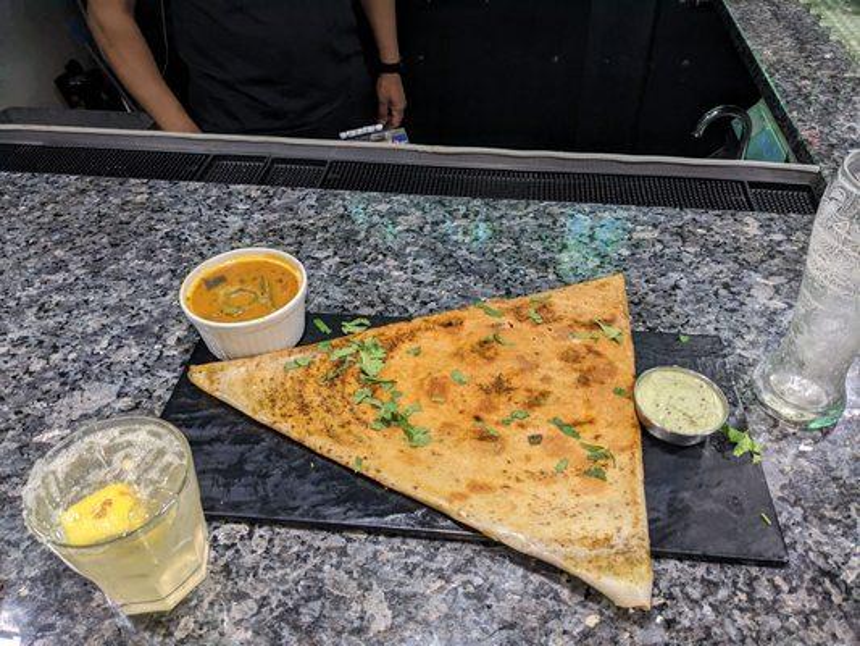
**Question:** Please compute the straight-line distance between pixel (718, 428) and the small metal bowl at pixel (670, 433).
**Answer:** From pixel (718, 428) to the small metal bowl at pixel (670, 433) it is 32 millimetres.

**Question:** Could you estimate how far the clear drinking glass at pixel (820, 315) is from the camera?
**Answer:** From where the picture was taken, the clear drinking glass at pixel (820, 315) is about 678 millimetres away.

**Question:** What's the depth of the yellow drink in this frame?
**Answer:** The yellow drink appears at a camera distance of 600 millimetres.

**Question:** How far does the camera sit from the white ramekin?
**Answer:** In this image, the depth of the white ramekin is roughly 733 millimetres.

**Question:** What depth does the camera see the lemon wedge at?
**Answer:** The depth of the lemon wedge is 596 millimetres.

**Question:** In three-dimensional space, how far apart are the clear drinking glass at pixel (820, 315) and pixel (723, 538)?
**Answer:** The estimated distance from pixel (723, 538) to the clear drinking glass at pixel (820, 315) is 156 millimetres.

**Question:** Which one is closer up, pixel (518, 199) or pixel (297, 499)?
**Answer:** Between pixel (297, 499) and pixel (518, 199), the nearer to the camera turns out to be pixel (297, 499).

